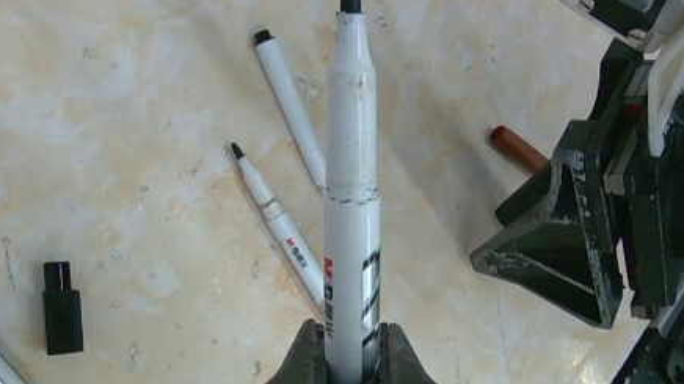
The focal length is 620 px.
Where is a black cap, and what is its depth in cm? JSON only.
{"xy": [61, 300], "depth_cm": 21.9}
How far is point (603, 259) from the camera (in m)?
0.250
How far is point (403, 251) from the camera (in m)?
0.312
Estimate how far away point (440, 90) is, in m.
0.326
